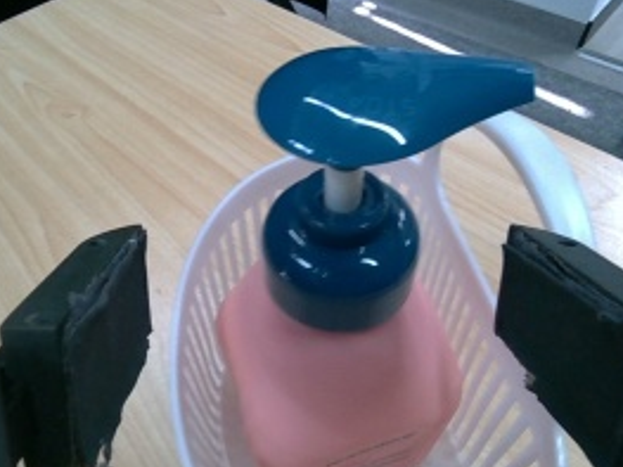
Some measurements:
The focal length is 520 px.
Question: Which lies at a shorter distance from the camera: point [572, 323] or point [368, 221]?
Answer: point [572, 323]

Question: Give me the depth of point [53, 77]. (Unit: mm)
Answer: roughly 384mm

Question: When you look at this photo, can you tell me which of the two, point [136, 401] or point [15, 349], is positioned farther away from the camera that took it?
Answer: point [136, 401]

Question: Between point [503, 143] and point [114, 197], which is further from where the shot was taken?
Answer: point [114, 197]

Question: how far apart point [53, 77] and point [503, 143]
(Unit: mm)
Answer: roughly 371mm

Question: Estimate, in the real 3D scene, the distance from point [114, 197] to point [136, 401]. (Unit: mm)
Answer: roughly 131mm

